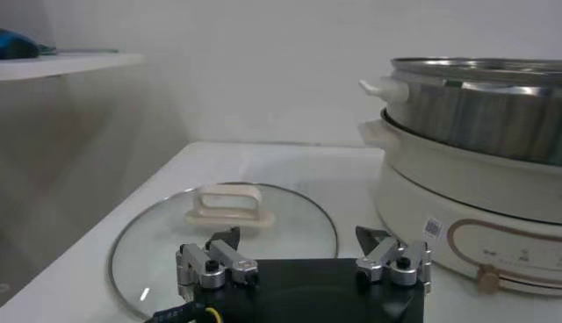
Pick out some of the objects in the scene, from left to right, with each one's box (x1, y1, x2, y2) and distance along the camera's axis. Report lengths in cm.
- white shelf: [0, 53, 144, 81], 37.6 cm
- glass pot lid: [108, 183, 338, 319], 33.7 cm
- white electric cooker: [360, 58, 562, 295], 27.3 cm

